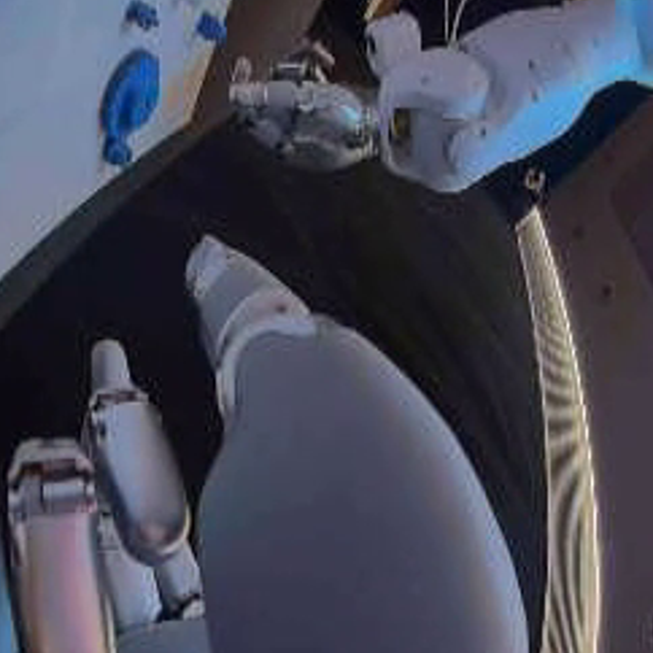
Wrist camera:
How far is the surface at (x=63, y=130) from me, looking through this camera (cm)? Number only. 19.2
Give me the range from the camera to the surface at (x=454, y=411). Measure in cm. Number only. 113.5
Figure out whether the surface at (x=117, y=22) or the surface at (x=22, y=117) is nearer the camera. surface at (x=22, y=117)
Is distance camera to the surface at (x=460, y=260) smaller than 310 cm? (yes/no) yes
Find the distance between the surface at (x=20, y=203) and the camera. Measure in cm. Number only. 18.1
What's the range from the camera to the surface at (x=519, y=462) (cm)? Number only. 128.0
